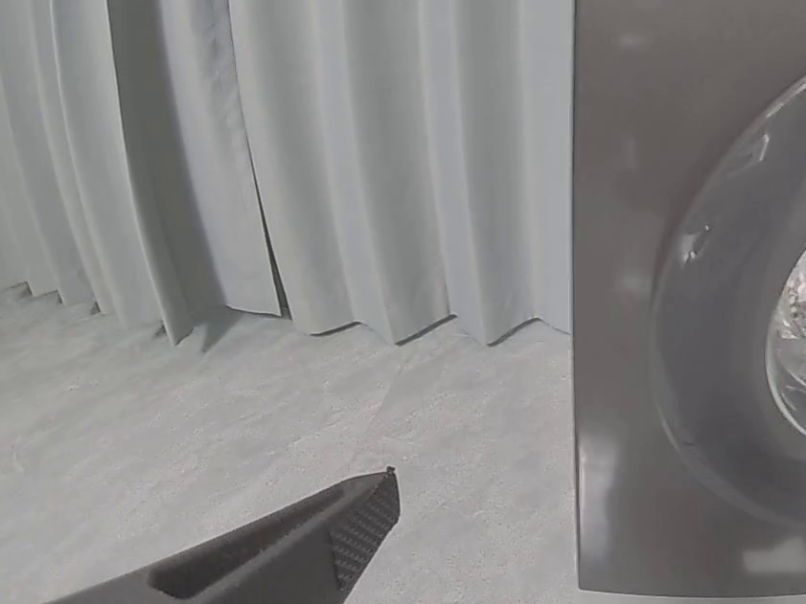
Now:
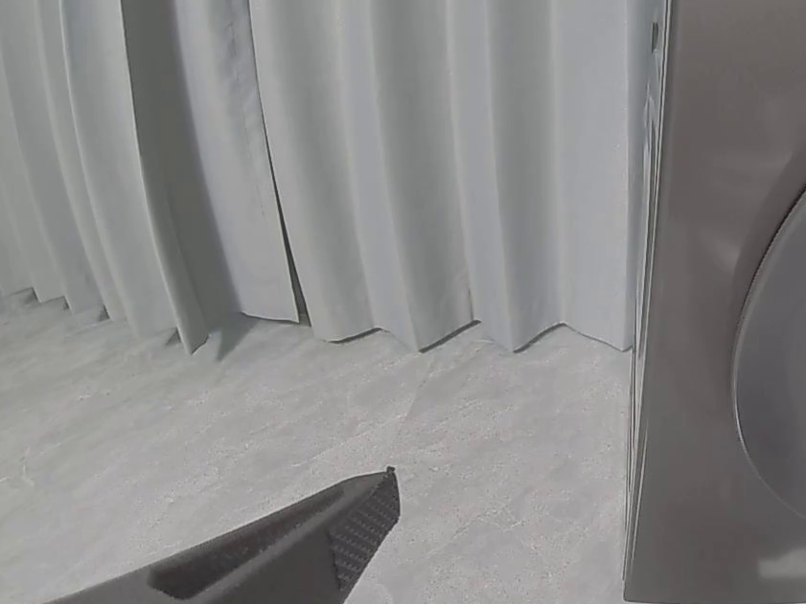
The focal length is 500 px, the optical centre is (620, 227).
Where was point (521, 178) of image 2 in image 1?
[492, 174]
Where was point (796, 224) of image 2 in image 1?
[699, 211]
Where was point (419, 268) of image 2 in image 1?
[394, 262]
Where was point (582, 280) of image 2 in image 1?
[553, 275]
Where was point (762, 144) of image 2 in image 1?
[668, 133]
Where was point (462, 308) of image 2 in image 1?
[438, 303]
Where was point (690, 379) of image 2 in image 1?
[615, 366]
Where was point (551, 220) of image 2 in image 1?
[522, 215]
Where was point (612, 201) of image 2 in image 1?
hidden
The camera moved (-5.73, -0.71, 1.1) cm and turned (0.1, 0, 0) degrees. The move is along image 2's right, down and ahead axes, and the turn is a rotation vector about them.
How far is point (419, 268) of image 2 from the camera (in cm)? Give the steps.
Same point in image 1: (394, 262)
Lens distortion: too large to triangulate
Depth by eye ≈ 92.7 cm
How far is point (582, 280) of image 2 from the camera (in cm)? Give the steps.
Same point in image 1: (553, 275)
Lens distortion: small
Without the rotation = (553, 275) rotated by (-0.1, 0, 0) degrees = (553, 276)
Disparity in x = 553 - 582 = -29 px
Pixels from centre = 553 - 620 = -67 px
Depth = (focal length · move right - pixels from centre · move ahead) / disparity = (500 · (-5.73) - (-67) · 1.1) / (-29) = (-2865 - (-73.7)) / (-29) = -2791.3 / (-29) = 96.3 cm
